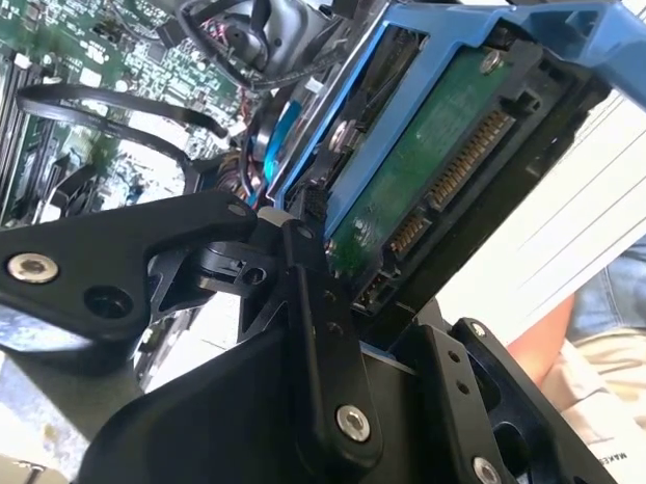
range to point x=120, y=376 (centimeters): 6.6
Euclidean point x=58, y=287–point x=120, y=376 (centimeters): 1.7
farther from viewpoint point x=598, y=407 vs point x=58, y=287: point x=598, y=407
depth at point x=215, y=19 (centimeters): 28.8
spatial distance point x=368, y=220 to point x=119, y=469 (centimeters): 8.5
